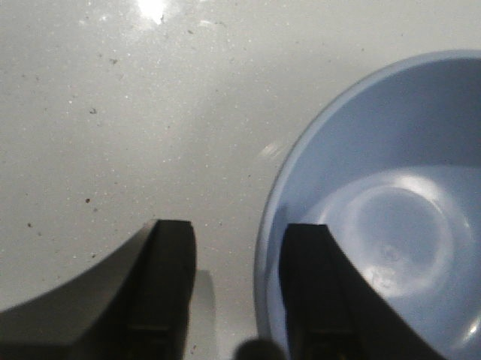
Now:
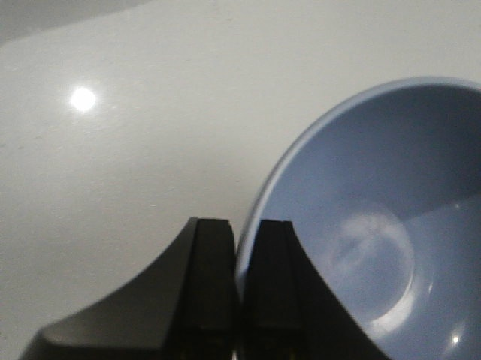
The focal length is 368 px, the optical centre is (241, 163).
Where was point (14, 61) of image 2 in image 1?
out of view
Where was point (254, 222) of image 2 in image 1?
moved
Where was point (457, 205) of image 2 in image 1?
out of view
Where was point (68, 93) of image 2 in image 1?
out of view
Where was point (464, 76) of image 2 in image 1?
out of view
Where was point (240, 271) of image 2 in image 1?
moved
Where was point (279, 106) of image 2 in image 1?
out of view
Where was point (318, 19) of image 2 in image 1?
out of view
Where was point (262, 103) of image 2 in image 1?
out of view
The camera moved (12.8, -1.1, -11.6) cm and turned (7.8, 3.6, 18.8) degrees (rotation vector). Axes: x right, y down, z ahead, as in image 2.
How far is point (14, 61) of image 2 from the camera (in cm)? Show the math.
Match in image 1: out of view, so can't triangulate
Depth ≈ 30.2 cm
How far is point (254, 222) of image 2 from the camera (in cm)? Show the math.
Match in image 1: it moved, so can't triangulate
Depth ≈ 11.2 cm
